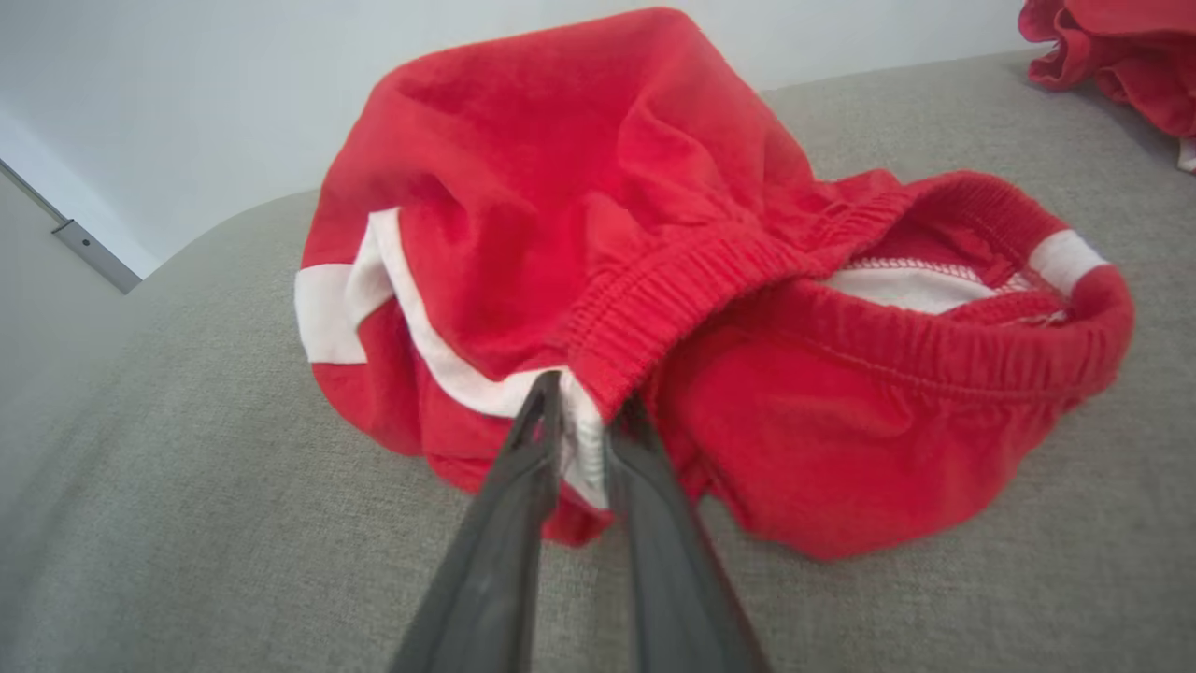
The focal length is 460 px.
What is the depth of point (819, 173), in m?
0.206
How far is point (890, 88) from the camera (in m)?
0.260
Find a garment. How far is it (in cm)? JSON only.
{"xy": [710, 243], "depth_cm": 9.8}
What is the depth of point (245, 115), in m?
0.618
